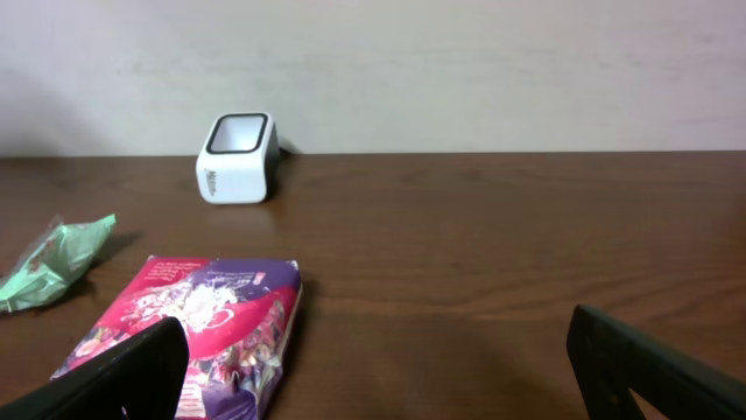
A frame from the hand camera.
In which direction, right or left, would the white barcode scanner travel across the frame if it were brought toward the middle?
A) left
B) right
B

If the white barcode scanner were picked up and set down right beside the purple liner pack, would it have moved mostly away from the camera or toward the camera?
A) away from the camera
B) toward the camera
B

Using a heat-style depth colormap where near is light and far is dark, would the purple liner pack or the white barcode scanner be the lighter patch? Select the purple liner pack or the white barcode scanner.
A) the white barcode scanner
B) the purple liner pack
B

